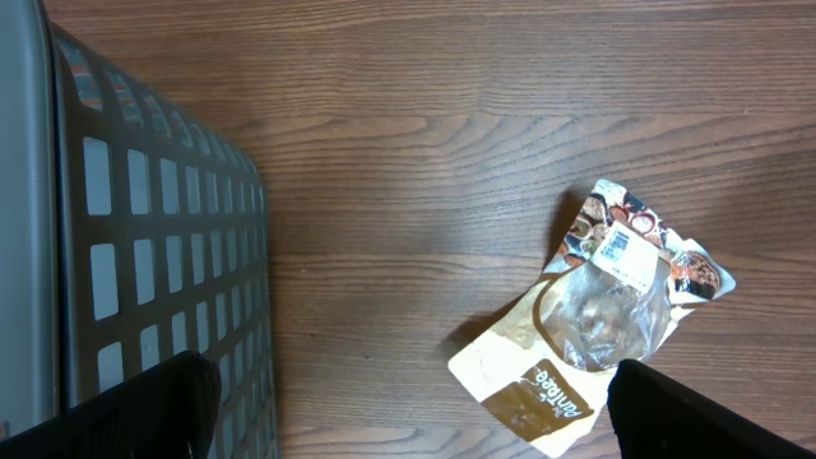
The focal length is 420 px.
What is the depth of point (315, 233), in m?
0.38
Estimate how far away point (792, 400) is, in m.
0.37
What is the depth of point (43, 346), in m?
0.11
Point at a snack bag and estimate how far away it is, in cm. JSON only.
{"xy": [627, 278], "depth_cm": 32.4}
